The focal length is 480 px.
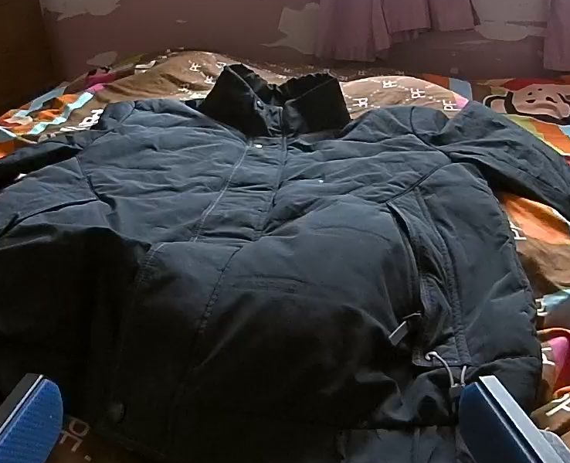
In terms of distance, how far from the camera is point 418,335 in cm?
31.6

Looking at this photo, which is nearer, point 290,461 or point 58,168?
point 290,461

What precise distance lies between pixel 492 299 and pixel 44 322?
0.324 m

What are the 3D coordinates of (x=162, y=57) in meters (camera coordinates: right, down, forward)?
(-0.346, -0.500, 1.264)

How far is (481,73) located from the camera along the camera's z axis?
1.364 metres

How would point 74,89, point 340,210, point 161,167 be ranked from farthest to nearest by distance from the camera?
point 74,89
point 161,167
point 340,210

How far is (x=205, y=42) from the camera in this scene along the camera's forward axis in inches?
57.95

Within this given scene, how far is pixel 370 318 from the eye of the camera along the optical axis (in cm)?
30.2

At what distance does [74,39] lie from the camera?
1499mm

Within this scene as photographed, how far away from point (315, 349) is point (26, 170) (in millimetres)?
455

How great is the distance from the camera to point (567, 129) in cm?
101.6

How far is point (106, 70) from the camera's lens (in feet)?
4.214

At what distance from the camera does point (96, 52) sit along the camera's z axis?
151.9 centimetres

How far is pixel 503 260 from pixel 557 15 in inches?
50.68

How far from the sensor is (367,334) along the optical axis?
0.970 feet

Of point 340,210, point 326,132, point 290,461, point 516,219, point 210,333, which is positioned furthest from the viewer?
point 326,132

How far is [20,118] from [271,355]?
39.94 inches

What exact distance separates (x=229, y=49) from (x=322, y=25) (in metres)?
0.327

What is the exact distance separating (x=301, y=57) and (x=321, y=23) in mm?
146

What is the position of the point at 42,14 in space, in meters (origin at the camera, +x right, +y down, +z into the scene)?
(-0.853, -0.781, 1.399)

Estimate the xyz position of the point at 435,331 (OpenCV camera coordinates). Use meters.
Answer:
(0.108, 0.070, 0.322)

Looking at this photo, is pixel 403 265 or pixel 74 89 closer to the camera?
pixel 403 265

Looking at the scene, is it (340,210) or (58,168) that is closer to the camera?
(340,210)
